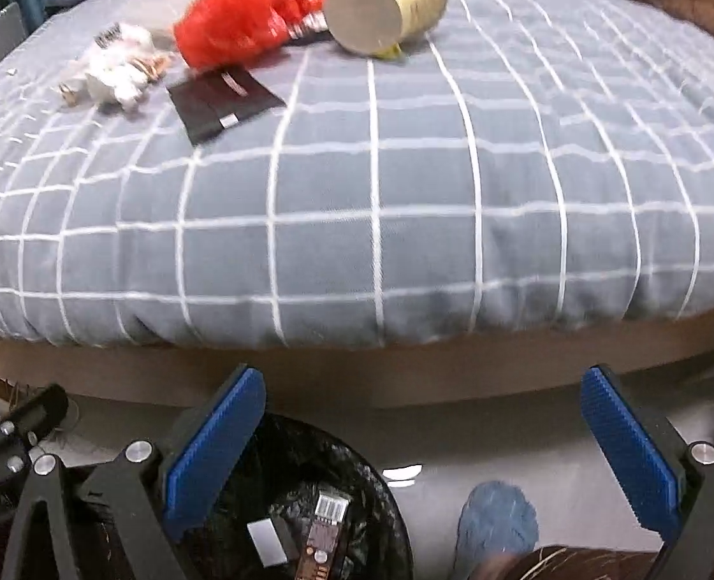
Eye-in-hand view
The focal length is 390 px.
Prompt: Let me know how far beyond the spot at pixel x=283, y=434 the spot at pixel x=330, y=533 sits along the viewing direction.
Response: 78 mm

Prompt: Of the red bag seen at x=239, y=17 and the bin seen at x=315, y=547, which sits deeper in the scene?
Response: the bin

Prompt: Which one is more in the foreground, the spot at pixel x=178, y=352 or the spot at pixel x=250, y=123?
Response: the spot at pixel x=250, y=123

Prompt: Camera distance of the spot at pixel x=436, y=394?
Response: 349 mm

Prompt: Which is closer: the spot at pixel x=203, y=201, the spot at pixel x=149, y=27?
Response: the spot at pixel x=203, y=201

